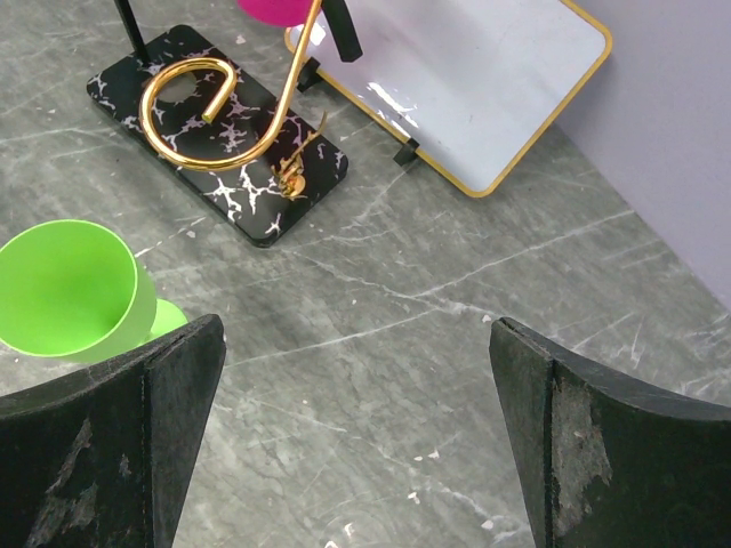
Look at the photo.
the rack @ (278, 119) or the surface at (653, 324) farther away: The surface at (653, 324)
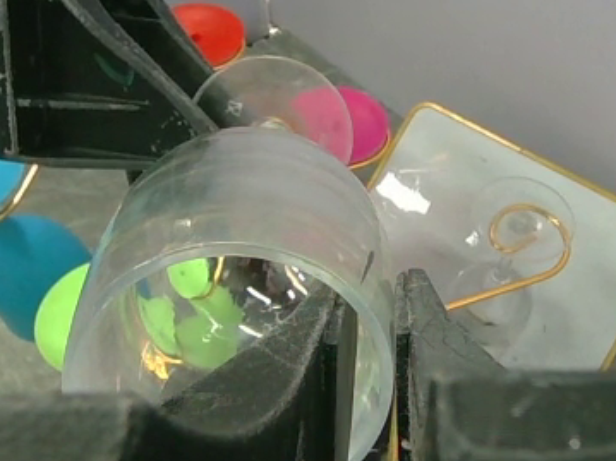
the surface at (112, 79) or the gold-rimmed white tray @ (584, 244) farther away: The gold-rimmed white tray @ (584, 244)
